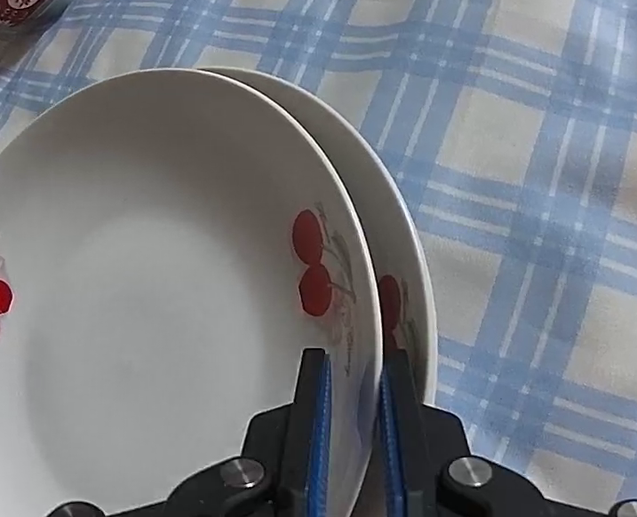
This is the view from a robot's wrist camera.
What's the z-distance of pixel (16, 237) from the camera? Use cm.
About 19.8 centimeters from the camera.
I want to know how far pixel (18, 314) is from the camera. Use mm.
198 millimeters, roughly.
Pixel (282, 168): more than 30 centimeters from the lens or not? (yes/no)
no
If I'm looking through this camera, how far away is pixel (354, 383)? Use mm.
About 126 millimeters.
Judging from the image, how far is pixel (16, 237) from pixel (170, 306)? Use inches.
They're about 3.1 inches apart.
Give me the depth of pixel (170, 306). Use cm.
I'd estimate 17.6 centimeters.
